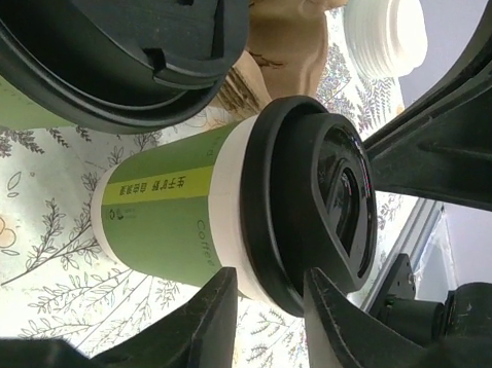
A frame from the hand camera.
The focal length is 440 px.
(1) To push the black plastic lid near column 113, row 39 off the farther of the photo's left and right edges, which side of it do I poke, right or left?
Solution: left
(2) If a robot asked for the rightmost of the black plastic lid and the cup picked the black plastic lid, did it make a mistake?
Solution: yes
